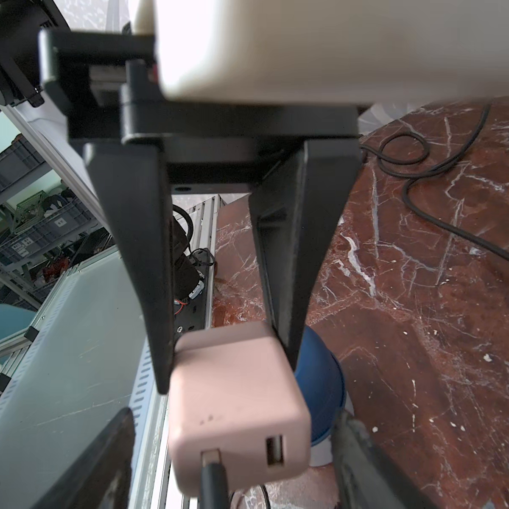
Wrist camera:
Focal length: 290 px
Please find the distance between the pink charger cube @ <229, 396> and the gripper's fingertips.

0.016 metres in a straight line.

